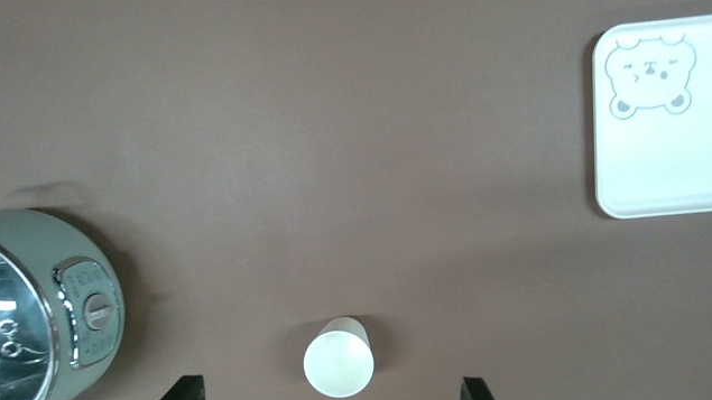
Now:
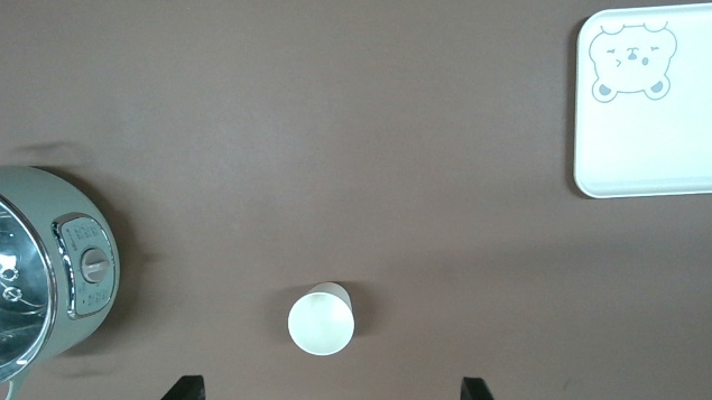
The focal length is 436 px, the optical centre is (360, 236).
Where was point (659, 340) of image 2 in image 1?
[695, 364]
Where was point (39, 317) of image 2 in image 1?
[42, 365]
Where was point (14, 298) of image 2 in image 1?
[13, 353]
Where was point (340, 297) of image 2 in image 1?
[356, 334]
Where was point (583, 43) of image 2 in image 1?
[599, 59]
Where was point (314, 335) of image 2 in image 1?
[332, 376]
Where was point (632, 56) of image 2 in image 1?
[650, 70]
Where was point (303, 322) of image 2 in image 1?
[319, 363]
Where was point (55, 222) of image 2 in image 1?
[56, 268]
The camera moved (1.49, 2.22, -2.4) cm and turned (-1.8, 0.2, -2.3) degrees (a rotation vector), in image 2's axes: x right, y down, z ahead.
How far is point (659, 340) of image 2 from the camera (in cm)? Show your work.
Match in image 1: (695, 364)
Lens distortion: small
Corrected for the turn = (695, 364) rotated by (1.8, -0.2, 2.3) degrees = (684, 362)
Parallax in x = 684 - 659 = 25 px
Pixels from centre = 684 - 360 = 324 px
Depth = (focal length · move right - pixels from centre · move ahead) / parallax = (436 · 1.49 - 324 · (-2.4)) / 25 = (649.64 - (-777.6)) / 25 = 1427.24 / 25 = 57.1 cm
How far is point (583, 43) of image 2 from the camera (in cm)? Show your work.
Match in image 1: (599, 59)
Lens distortion: small
Corrected for the turn = (599, 59) rotated by (1.8, -0.2, 2.3) degrees = (607, 53)
Parallax in x = 607 - 583 = 24 px
Pixels from centre = 607 - 360 = 247 px
Depth = (focal length · move right - pixels from centre · move ahead) / parallax = (436 · 1.49 - 247 · (-2.4)) / 24 = (649.64 - (-592.8)) / 24 = 1242.44 / 24 = 51.8 cm
